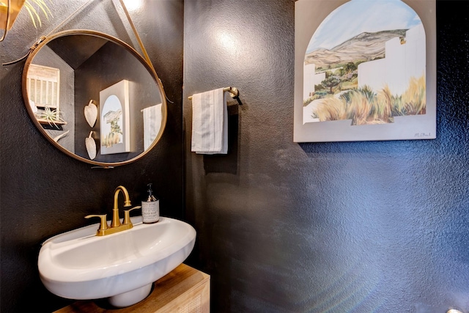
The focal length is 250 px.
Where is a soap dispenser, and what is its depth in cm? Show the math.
Position in the image: (150, 207)
Opposite edges: (150, 183), (150, 223)
Size in the image = 223 - 183 = 40 px
True size ≈ 18.6 cm
Depth = focal length × true size / size in the image = 250 × 18.6 / 40 = 116.2 cm
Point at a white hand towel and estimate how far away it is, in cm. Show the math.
Position in the image: (209, 122)
Opposite edges: (209, 91), (209, 153)
Size in the image = 153 - 91 = 62 px
True size ≈ 30.3 cm
Depth = focal length × true size / size in the image = 250 × 30.3 / 62 = 122.2 cm
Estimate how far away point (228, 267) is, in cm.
123.9
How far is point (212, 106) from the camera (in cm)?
119.0
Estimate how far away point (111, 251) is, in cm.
100.6
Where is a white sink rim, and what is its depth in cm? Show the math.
Position in the image: (113, 272)
Opposite edges: (40, 275), (193, 247)
Size in the image = √((193 - 40)² + (275 - 247)²) = 156 px
True size ≈ 49.2 cm
Depth = focal length × true size / size in the image = 250 × 49.2 / 156 = 78.8 cm
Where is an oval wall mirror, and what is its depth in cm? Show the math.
Position in the image: (94, 97)
Opposite edges: (31, 52), (156, 143)
Size in the image = √((156 - 31)² + (143 - 52)²) = 155 px
True size ≈ 66.7 cm
Depth = focal length × true size / size in the image = 250 × 66.7 / 155 = 107.6 cm
